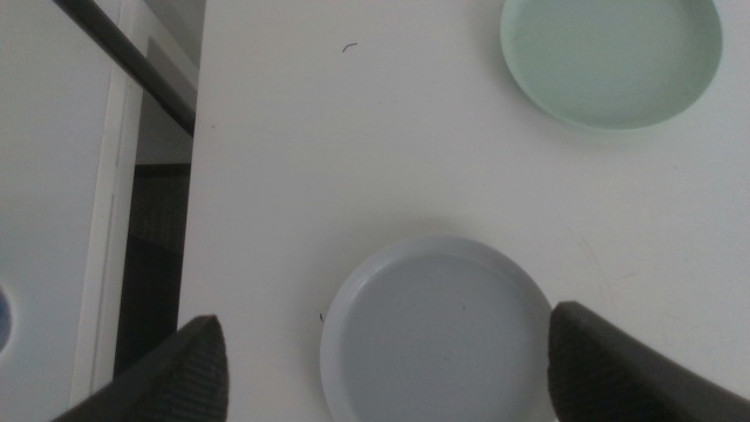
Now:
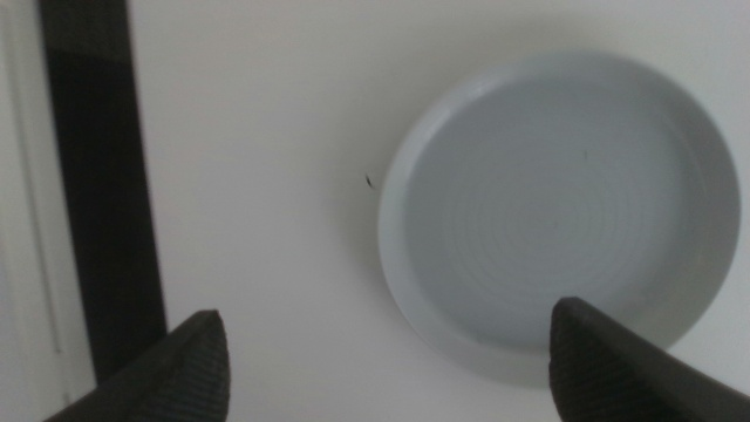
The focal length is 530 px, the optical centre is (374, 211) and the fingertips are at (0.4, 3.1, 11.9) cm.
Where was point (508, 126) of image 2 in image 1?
[410, 282]
